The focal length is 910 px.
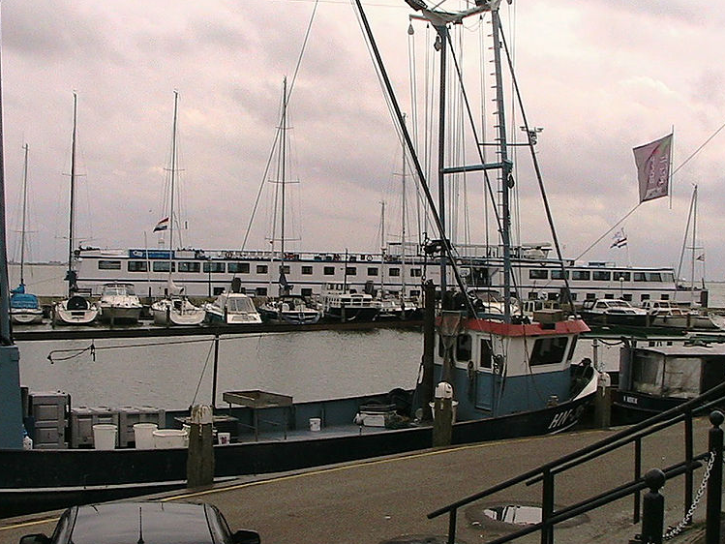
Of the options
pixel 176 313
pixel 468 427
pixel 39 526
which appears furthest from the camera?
pixel 176 313

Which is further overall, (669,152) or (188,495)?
(669,152)

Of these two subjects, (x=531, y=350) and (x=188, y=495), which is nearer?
(x=188, y=495)

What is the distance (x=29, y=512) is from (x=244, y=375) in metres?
33.7

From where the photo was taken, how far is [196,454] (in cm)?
1409

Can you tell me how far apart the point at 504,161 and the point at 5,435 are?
37.7ft

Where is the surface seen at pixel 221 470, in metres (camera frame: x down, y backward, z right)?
(3.34, -15.20, -2.37)

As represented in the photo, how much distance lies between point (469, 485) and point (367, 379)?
1338 inches

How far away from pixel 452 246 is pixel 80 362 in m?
36.2

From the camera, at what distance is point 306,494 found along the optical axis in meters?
12.9

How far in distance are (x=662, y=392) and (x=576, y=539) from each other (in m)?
13.8

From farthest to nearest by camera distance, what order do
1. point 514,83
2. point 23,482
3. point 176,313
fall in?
point 176,313, point 514,83, point 23,482

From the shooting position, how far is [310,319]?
250ft

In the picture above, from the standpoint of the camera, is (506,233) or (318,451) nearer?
(318,451)

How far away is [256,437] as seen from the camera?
59.5 feet

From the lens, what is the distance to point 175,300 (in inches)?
3019

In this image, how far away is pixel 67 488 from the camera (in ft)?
47.5

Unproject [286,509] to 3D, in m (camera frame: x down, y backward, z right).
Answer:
(3.16, -12.01, -1.02)

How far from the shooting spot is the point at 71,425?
1682cm

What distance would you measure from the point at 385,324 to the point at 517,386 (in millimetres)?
5350

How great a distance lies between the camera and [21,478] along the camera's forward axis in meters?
14.1

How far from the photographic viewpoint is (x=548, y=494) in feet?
24.6

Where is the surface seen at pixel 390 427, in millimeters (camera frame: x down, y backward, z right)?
(3374, -19587, 610)
